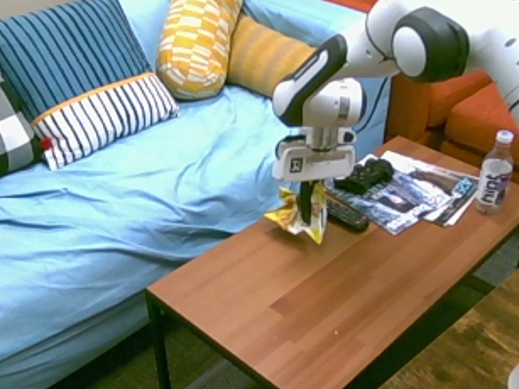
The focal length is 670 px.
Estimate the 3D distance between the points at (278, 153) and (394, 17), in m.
0.431
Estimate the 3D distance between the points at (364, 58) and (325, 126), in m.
0.218
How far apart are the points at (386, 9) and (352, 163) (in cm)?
48.6
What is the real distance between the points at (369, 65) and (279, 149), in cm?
32.6
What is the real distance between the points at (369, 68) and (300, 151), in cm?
31.5
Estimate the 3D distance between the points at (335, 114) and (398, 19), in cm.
28.8
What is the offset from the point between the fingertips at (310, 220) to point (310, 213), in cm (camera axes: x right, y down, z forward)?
-0.1, -1.5, -1.9
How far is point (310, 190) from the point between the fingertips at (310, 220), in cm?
7.6
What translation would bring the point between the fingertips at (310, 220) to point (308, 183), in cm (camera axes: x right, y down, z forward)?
-0.6, -8.0, -4.7
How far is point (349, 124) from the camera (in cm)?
129.3
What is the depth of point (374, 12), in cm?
107.3
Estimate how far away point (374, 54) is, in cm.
107.4
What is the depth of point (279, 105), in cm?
125.1
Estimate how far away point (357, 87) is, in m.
1.280
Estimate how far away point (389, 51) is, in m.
1.056
